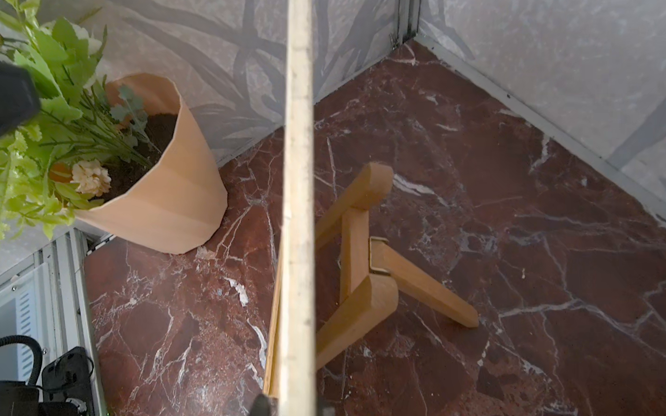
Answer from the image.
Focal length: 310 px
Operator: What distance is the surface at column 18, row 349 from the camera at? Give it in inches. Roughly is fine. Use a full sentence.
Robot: In camera coordinates, the surface at column 18, row 349 has a depth of 17 inches.
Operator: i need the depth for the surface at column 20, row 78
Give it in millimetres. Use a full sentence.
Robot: From where the picture was taken, the surface at column 20, row 78 is about 100 millimetres away.
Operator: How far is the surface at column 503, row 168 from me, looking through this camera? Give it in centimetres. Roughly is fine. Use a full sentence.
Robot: From the viewpoint of this photo, the surface at column 503, row 168 is 47 centimetres away.
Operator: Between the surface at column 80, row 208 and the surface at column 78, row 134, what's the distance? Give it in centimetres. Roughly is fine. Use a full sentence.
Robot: The direct distance between the surface at column 80, row 208 and the surface at column 78, row 134 works out to 7 centimetres.
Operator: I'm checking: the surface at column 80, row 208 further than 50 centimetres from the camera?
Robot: No.
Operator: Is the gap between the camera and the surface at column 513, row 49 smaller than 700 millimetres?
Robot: Yes.
